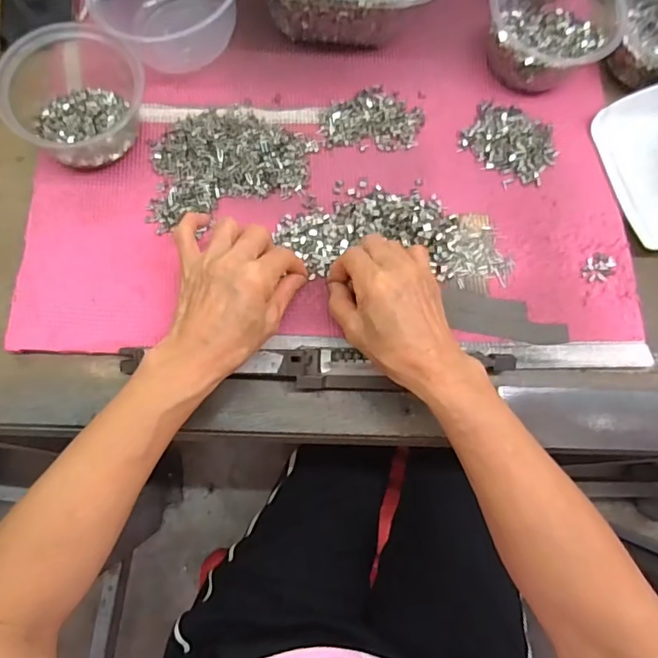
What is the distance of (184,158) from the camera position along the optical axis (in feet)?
1.481

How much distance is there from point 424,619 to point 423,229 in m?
0.401

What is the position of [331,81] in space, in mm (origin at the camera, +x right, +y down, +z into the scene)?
(0, -233, 499)

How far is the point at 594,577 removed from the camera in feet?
1.051

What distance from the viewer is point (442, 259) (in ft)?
1.483

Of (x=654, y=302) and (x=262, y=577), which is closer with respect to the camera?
(x=654, y=302)

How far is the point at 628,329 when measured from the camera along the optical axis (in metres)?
0.451

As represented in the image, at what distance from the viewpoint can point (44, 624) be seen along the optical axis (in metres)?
0.289

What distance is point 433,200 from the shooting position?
46.7 centimetres

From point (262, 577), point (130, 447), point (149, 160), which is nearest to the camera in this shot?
point (130, 447)

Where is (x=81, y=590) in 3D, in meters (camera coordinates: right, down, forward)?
(-0.160, 0.169, 0.313)

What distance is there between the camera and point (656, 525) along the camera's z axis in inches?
42.74

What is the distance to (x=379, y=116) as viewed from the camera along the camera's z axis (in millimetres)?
485

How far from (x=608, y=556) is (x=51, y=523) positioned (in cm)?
34.5

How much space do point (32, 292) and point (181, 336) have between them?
151mm

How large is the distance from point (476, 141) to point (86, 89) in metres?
0.354

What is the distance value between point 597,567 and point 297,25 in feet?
1.607

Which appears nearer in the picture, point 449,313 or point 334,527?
point 449,313

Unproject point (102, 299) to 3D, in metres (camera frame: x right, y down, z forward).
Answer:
(-0.187, -0.024, 0.412)

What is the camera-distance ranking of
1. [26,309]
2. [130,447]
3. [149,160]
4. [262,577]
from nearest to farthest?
[130,447]
[26,309]
[149,160]
[262,577]

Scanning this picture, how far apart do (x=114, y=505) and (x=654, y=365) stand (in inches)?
17.30

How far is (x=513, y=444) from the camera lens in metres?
0.350
